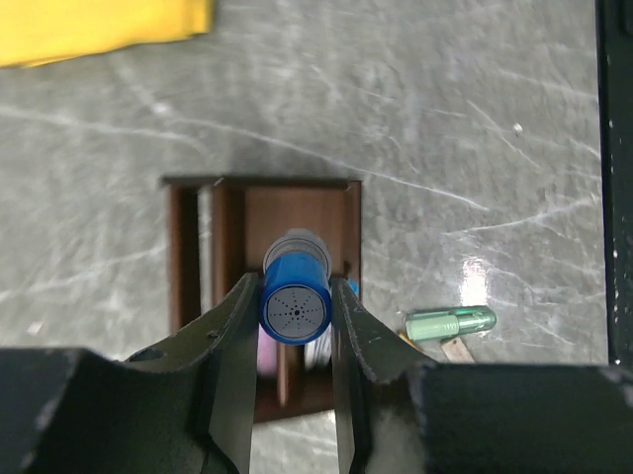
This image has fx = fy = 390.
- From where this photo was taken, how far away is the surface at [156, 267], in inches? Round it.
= 17
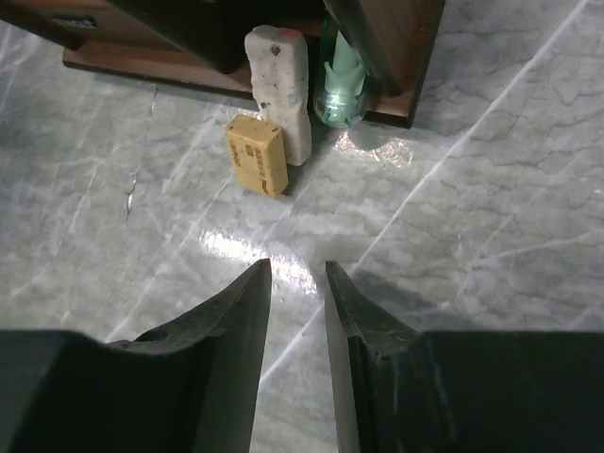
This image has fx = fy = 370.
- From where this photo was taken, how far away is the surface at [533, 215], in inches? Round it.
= 5
